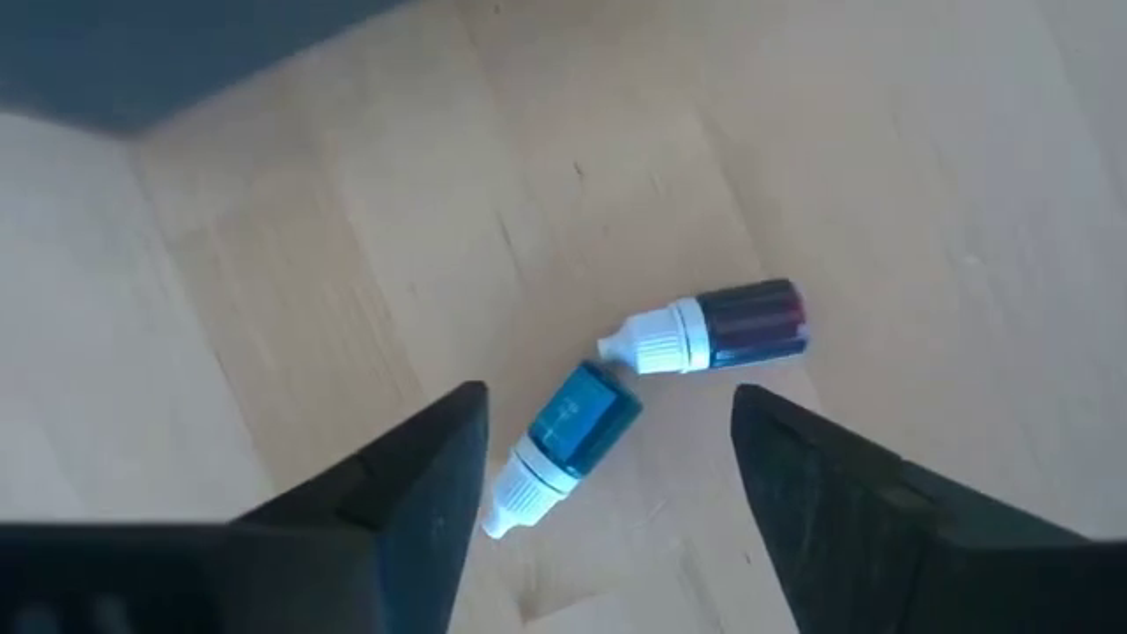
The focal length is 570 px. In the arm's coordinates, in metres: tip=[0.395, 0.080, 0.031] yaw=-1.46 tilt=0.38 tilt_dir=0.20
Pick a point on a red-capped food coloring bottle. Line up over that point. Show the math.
Red-capped food coloring bottle: at (733, 326)
Where the gripper would land: (613, 402)
Error right in the picture ≈ 0.028 m
Error up in the picture ≈ 0.017 m
Picture right, in the arm's axes = (cos(yaw), sin(yaw)) = (cos(-1.46), sin(-1.46)) = (0.111, -0.994)
Picture up, in the arm's axes = (-sin(yaw), cos(yaw)) = (0.994, 0.111)
Move = error right * picture right + error up * picture up = 0.028 * (0.111, -0.994) + 0.017 * (0.994, 0.111) = (0.020, -0.026) m
Goal = tip + move = (0.395, 0.080) + (0.020, -0.026) = (0.415, 0.054) m
Distance to move = sqrt(0.020^2 + (-0.026)^2) = 0.033 m
Lined up before moving (within 0.02 m)? 0.033 >= 0.02, so no
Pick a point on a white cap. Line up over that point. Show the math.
White cap: at (534, 483)
Where the gripper would land: (613, 402)
Error right in the picture ≈ -0.017 m
Error up in the picture ≈ -0.018 m
Picture right, in the arm's axes = (cos(yaw), sin(yaw)) = (cos(-1.46), sin(-1.46)) = (0.111, -0.994)
Picture up, in the arm's axes = (-sin(yaw), cos(yaw)) = (0.994, 0.111)
Move = error right * picture right + error up * picture up = -0.017 * (0.111, -0.994) + (-0.018) * (0.994, 0.111) = (-0.020, 0.015) m
Goal = tip + move = (0.395, 0.080) + (-0.020, 0.015) = (0.375, 0.095) m
Distance to move = sqrt((-0.020)^2 + 0.015^2) = 0.025 m
Lined up before moving (within 0.02 m)? 0.025 >= 0.02, so no
